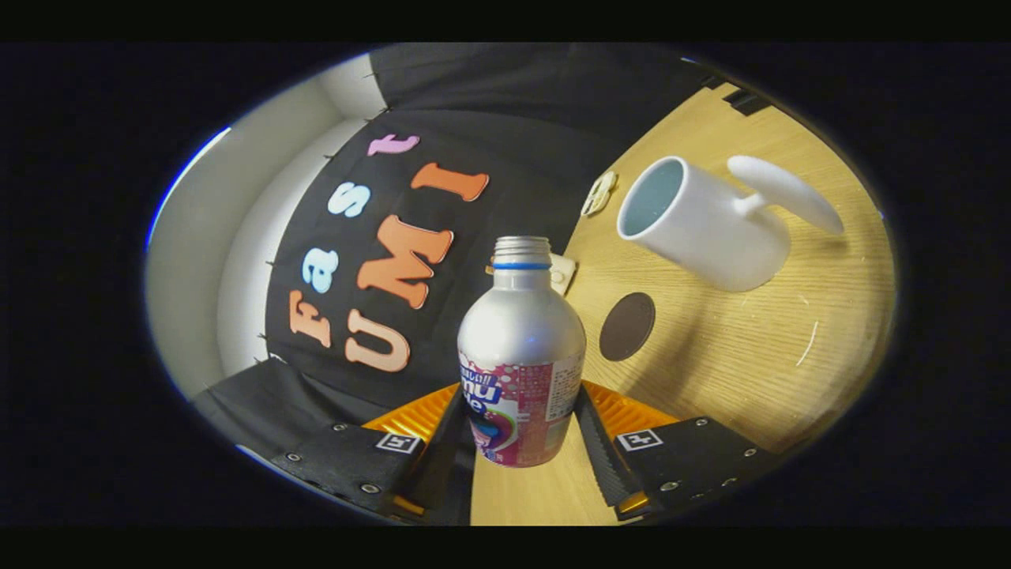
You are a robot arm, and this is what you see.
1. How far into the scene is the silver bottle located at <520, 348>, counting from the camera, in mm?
100 millimetres
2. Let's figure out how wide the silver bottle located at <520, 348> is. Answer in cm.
5.7 centimetres
